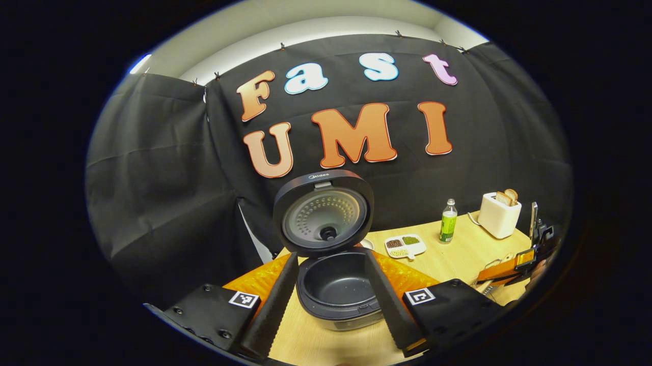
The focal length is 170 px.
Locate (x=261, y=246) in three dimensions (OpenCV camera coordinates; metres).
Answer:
(-0.506, 0.553, 1.145)

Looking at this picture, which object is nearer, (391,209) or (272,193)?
(391,209)

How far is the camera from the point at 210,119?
832 millimetres

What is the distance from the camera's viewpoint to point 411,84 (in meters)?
0.56

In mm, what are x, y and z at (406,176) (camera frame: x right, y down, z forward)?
(384, -46, 697)

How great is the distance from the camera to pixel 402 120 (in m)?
0.63

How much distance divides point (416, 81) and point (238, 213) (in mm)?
1404

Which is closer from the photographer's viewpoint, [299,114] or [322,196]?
[322,196]

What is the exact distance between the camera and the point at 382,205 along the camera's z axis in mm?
761

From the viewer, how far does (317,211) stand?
1.188 feet

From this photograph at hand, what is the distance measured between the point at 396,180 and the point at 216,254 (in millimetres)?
1067

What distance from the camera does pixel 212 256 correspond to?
2.171 ft

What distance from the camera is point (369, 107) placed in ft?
2.12

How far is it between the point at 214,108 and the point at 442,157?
1.43 m

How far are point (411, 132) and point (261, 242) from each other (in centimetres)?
130.1

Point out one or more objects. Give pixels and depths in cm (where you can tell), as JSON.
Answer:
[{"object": "rice cooker", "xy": [339, 292], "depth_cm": 35.7}, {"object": "white toaster", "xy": [498, 214]}, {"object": "green bottle", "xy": [447, 221], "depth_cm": 46.7}]

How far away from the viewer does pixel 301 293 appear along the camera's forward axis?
0.28 metres

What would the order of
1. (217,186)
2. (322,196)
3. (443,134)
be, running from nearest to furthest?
(322,196)
(443,134)
(217,186)
